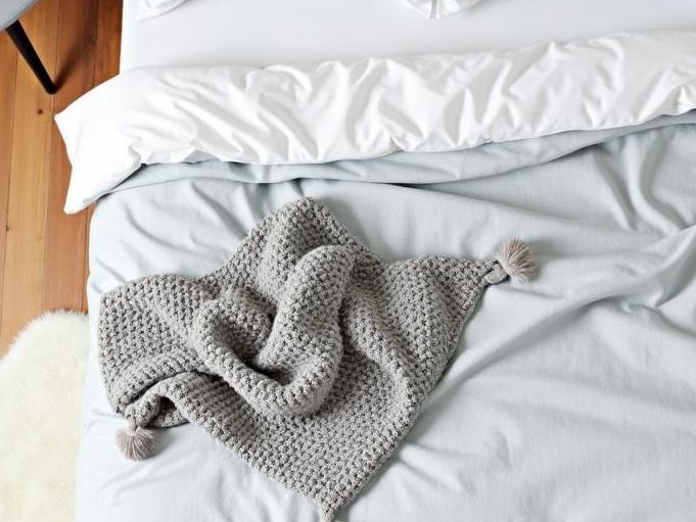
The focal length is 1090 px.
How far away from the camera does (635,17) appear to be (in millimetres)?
2103

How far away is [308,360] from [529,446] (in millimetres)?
406

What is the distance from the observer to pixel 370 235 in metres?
2.01

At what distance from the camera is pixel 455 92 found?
199 centimetres

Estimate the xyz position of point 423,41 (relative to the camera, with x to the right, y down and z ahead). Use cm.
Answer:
(15, -44, 214)

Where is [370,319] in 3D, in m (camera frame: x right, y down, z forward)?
(0.04, 0.10, 1.92)

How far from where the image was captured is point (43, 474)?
2499mm

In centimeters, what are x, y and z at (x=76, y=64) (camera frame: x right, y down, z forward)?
(-66, -48, 268)

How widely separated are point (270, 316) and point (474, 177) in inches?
17.6

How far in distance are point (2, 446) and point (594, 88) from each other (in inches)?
60.0

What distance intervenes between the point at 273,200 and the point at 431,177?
298 mm

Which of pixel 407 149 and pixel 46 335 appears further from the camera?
pixel 46 335

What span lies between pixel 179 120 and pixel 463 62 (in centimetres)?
54

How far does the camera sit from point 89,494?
2007mm

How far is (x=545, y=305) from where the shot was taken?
190cm

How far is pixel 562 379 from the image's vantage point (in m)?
1.89

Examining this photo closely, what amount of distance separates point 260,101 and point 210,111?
0.09m

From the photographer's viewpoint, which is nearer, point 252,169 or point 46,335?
point 252,169

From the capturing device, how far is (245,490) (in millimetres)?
1916

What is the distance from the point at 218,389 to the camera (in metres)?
1.95
